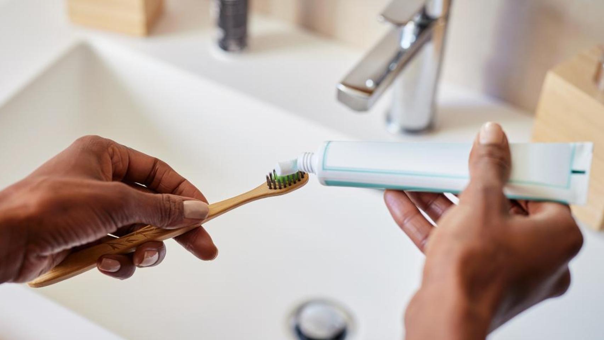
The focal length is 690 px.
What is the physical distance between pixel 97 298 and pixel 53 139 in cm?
21

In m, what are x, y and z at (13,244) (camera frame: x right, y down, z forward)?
(-0.20, 0.05, 0.47)

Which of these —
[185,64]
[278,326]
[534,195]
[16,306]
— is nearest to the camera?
[534,195]

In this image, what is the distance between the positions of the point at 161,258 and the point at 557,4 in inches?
18.8

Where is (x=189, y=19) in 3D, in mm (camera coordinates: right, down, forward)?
(-150, -200, 923)

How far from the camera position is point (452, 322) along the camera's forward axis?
403 mm

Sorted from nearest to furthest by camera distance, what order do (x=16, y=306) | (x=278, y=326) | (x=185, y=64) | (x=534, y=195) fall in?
(x=534, y=195) < (x=16, y=306) < (x=278, y=326) < (x=185, y=64)

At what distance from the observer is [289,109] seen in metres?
0.79

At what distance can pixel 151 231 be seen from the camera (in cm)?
54

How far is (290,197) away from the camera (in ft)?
2.44

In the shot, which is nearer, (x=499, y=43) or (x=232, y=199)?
(x=232, y=199)

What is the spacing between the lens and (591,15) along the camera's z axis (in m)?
0.71

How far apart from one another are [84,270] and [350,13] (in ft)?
1.61

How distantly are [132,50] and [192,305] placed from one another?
346mm

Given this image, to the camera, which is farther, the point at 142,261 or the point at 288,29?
the point at 288,29

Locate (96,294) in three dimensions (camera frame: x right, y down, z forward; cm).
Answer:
(-20, 12, 66)

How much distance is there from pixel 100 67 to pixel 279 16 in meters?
0.24

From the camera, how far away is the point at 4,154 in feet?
2.37

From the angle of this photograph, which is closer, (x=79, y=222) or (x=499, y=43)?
(x=79, y=222)

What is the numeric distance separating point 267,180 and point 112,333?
177mm

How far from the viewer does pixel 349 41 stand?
0.90 m

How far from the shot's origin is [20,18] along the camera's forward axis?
2.89ft

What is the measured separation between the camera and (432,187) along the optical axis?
502mm
